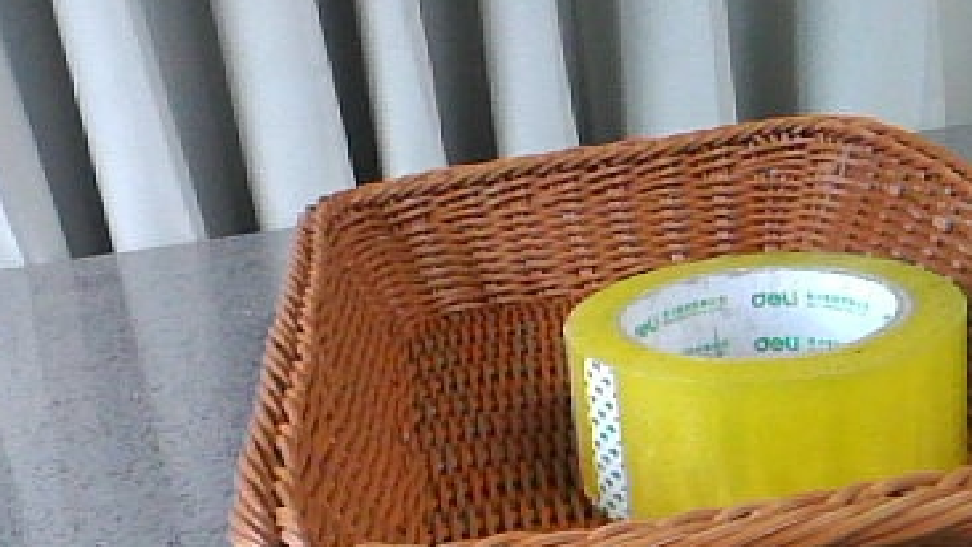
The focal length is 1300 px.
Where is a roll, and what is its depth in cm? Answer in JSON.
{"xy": [768, 383], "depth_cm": 32.1}
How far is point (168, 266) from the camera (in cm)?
71.9
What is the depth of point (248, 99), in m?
0.754
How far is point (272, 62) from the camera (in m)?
0.740
